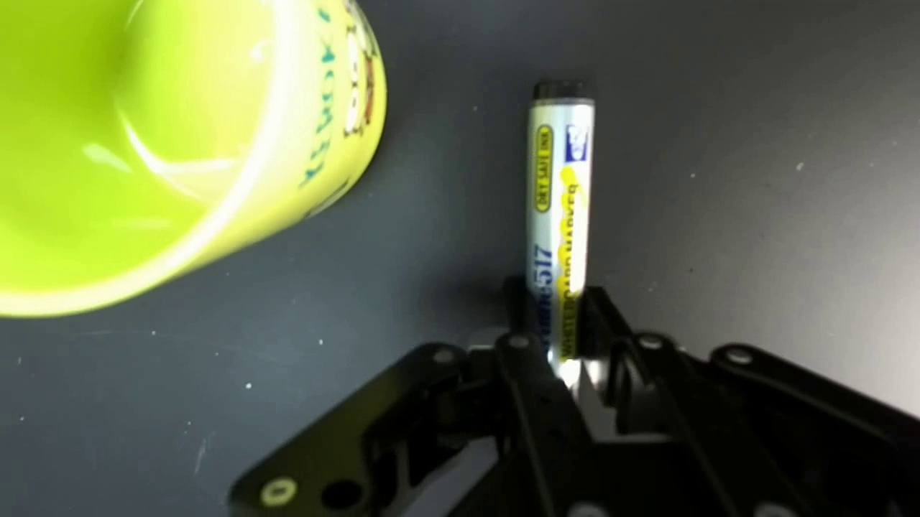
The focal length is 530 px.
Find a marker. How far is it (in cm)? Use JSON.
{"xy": [560, 128], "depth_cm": 14.6}
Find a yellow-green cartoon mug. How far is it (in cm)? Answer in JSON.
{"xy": [192, 108], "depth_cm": 15.8}
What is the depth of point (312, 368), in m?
0.184
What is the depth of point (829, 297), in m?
0.178
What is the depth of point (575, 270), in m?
0.157
